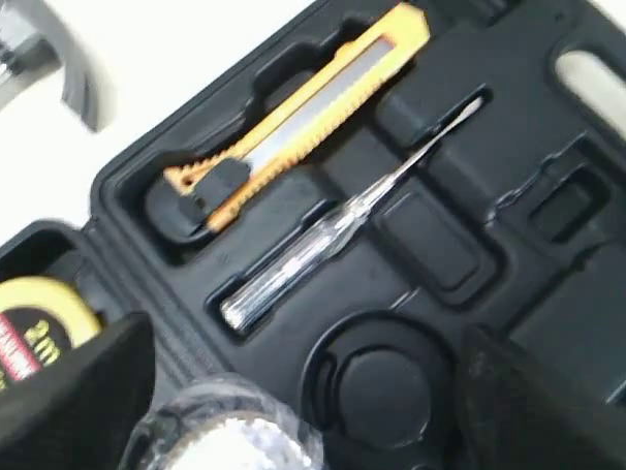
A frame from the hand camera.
How should I move — left/right, up/down — so the gripper aims at the tester screwdriver at [347, 221] in centimeters? Just the number. Positive means left and down.
Answer: [-2.2, -0.2]
Along the direction of approach, how far does the tester screwdriver at [347, 221] lie ahead of the tips in centimeters? Just the number.
Answer: 9.8
